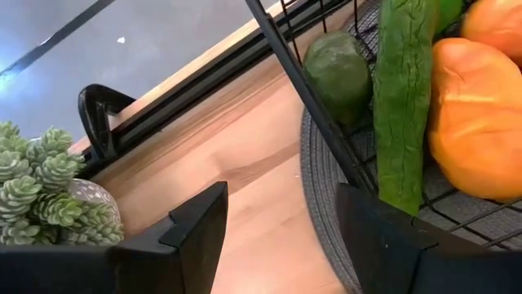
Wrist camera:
**Question:** If a perception system reported the cucumber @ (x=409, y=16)'s side relative to the gripper in the camera view without error, which side would it report, left or right?
**Answer:** right

**Question:** If the basket @ (x=483, y=220) slid sideways at a constant speed, which way, left or right, would get it out of the photo later?
**Answer:** left

